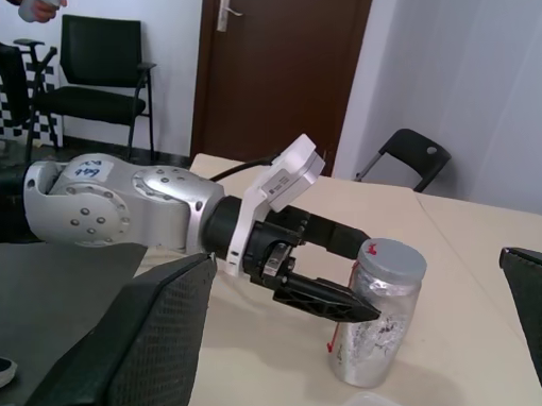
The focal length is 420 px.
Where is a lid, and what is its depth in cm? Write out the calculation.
Pixel: (394, 263)
Edge pixels: (361, 250), (425, 272)
Size in the image = √((425 - 361)² + (272 - 250)²) = 68 px
True size ≈ 4.8 cm
Distance from the camera = focal length · true size / size in the image = 420 · 4.8 / 68 = 29.6 cm
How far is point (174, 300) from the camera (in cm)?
7.7
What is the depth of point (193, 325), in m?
0.088
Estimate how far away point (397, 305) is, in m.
0.293
